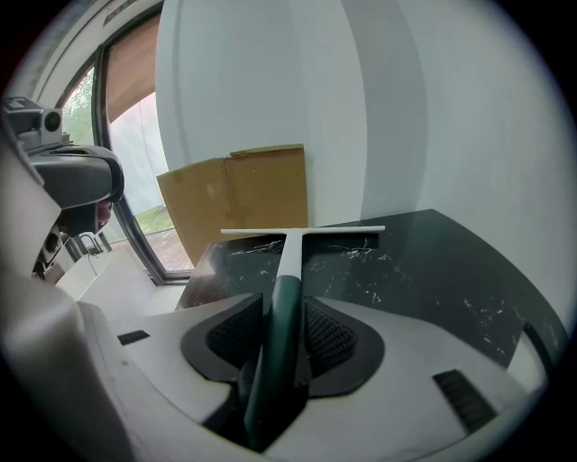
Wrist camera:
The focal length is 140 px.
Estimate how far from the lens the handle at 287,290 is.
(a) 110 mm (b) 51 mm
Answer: a
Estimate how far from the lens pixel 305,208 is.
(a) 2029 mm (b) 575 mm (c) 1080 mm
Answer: b
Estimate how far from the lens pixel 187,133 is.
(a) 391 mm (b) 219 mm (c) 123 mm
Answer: a
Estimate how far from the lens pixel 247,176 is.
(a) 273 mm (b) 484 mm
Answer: b
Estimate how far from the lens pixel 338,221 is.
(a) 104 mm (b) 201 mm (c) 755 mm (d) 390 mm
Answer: d
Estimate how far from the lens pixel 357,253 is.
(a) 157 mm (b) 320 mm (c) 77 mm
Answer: a
